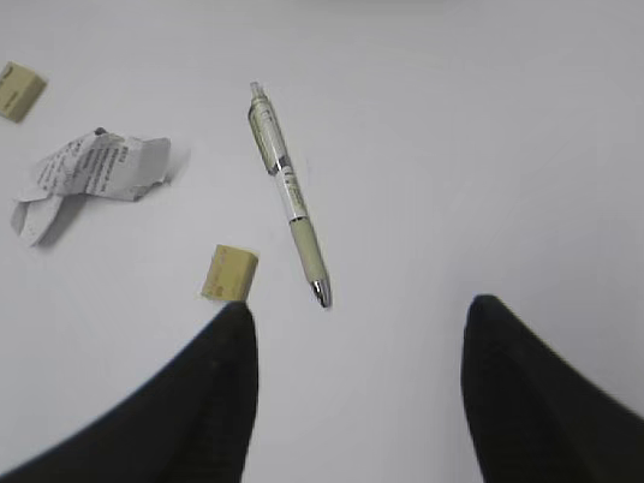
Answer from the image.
1. For the pen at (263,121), what's the left/right correction for the gripper (millimetres)? No need to be exact.
Left: 56 millimeters
2. Is the separation between the eraser at (18,87) and the tool tip below 140 millimeters?
No
3. Give the along-axis distance from the fingertip plane to the pen. Measure in millimetres. No need to be exact.
255 millimeters
